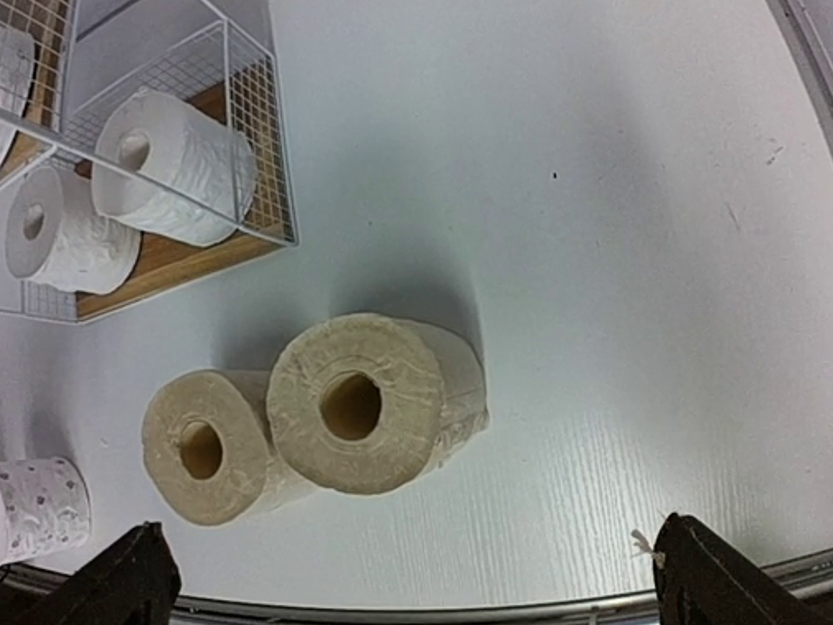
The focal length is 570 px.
Find the left/right offset of the beige roll near (215, 465) relative to the tips of the gripper. (Unit: mm)
left 136

Would the beige roll near (215, 465) remain out ahead of the end effector after it moves 500 millimetres forward?
no

